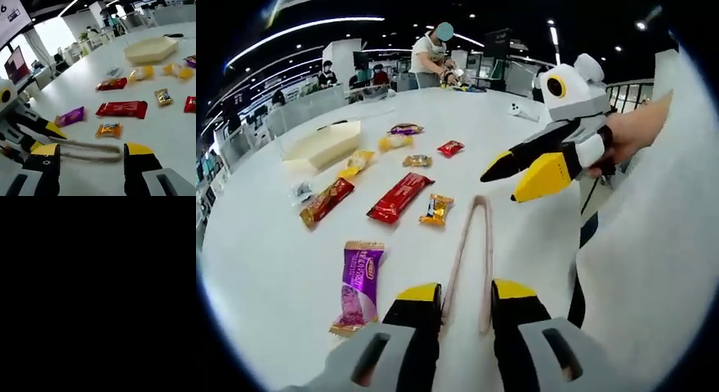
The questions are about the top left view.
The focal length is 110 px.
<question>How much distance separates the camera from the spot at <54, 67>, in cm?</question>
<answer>224.1</answer>
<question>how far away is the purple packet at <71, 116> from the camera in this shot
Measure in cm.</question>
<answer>24.6</answer>
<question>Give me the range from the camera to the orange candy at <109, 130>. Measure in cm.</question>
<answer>17.8</answer>
